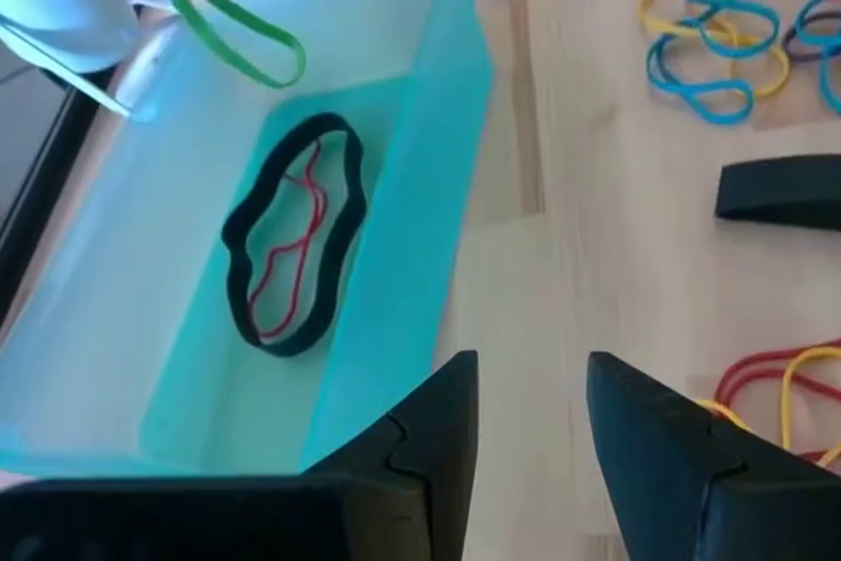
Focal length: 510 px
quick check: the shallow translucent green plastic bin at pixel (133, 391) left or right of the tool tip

left

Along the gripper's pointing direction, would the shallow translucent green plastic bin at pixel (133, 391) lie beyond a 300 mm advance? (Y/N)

N.

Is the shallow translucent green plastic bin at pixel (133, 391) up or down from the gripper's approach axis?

Down.

